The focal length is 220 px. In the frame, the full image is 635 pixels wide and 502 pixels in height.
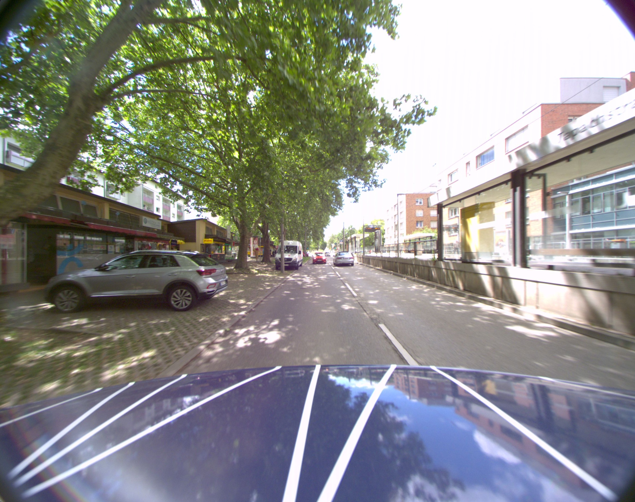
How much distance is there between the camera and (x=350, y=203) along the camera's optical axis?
1568 centimetres

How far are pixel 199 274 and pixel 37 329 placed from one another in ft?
10.4

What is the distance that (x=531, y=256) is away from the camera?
202 inches

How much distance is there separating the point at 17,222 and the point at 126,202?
53.5m

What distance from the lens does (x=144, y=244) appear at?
1562 centimetres

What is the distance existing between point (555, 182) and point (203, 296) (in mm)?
9561

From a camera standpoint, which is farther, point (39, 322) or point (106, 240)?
point (106, 240)

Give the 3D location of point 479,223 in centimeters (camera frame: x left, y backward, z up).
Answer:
(-492, -680, 90)

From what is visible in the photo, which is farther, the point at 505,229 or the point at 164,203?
the point at 164,203

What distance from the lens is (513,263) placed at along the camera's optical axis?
17.9 ft

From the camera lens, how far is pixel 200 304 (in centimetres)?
572

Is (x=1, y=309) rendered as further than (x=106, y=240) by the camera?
No

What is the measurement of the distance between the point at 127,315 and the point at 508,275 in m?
9.78

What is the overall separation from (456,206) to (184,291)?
29.6ft

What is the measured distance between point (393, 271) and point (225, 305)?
34.9ft

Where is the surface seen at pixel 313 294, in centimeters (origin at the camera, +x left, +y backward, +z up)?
(19, -881, -162)

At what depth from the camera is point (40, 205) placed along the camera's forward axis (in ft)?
13.5

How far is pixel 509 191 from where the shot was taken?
6.57 meters

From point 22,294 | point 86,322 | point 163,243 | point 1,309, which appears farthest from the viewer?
point 163,243

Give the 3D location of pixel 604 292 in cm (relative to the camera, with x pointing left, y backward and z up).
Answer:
(-471, -367, -63)

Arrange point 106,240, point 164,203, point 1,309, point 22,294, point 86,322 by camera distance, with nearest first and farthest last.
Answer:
1. point 86,322
2. point 1,309
3. point 22,294
4. point 106,240
5. point 164,203

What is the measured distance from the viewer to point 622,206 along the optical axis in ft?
11.5

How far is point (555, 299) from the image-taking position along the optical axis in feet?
14.5
